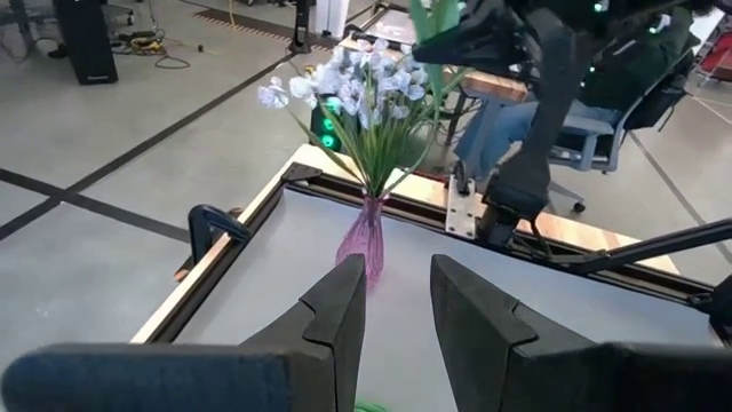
Prompt: Say whether the white sprays @ (356, 85) is located less than 0.2 metres from the camera that shot this. Yes or no?
Response: no

Prompt: Say whether the clamp @ (212, 223) is located less than 1 metre from the camera that shot this. Yes or no?
Response: yes

Prompt: Say whether the purple vase @ (366, 243) is located less than 1.1 metres from the camera that shot this. Yes or no?
Response: yes

